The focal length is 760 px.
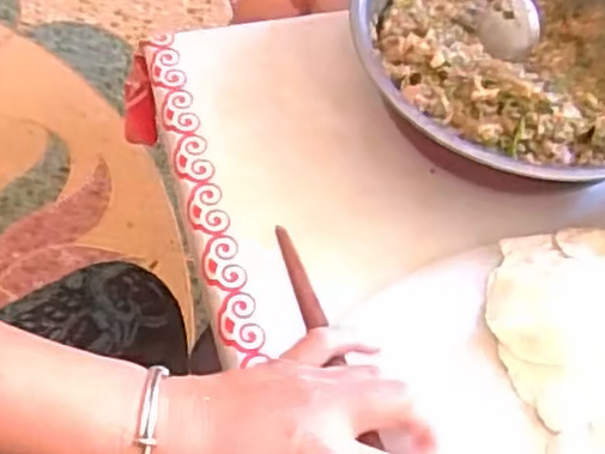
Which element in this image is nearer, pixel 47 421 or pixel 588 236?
pixel 47 421

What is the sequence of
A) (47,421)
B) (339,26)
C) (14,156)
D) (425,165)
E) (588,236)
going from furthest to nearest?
1. (14,156)
2. (339,26)
3. (425,165)
4. (588,236)
5. (47,421)

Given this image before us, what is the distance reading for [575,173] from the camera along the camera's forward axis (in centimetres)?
45.6

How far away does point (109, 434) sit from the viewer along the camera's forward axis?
1.071 ft

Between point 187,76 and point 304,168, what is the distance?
118mm

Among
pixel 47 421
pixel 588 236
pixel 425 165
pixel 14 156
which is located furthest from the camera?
pixel 14 156

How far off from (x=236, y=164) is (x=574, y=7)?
30.5 centimetres

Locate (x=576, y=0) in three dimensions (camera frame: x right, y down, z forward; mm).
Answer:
(219, -180, 615)

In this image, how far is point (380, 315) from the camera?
0.455m

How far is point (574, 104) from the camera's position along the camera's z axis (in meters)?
0.546

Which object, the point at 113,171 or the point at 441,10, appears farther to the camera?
the point at 113,171

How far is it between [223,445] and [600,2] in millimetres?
471

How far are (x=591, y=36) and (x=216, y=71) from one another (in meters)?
0.291

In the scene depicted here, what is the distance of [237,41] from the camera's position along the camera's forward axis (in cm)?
59.7

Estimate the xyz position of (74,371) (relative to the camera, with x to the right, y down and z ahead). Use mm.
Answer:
(-100, 64, 336)

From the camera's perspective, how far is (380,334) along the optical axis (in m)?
0.447

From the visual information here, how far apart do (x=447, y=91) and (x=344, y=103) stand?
0.257 feet

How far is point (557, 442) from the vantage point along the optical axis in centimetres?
41.4

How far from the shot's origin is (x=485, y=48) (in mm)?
594

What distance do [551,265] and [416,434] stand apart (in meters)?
0.150

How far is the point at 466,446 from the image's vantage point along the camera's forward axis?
416 millimetres

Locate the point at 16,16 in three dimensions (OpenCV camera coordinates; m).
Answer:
(-0.528, -0.387, 1.461)
